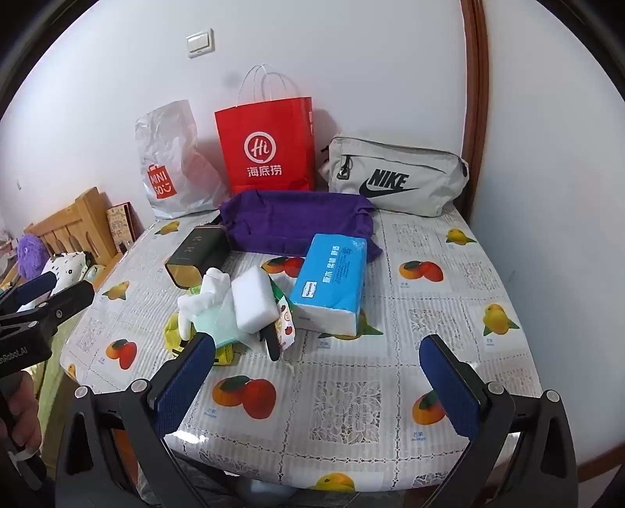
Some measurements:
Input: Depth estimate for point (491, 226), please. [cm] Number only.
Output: 56.4
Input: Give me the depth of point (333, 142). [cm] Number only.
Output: 56.3
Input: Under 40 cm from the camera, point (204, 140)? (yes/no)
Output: No.
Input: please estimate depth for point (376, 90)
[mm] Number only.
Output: 528
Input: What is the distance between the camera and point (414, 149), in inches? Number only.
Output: 19.6
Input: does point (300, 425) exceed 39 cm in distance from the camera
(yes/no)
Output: No.
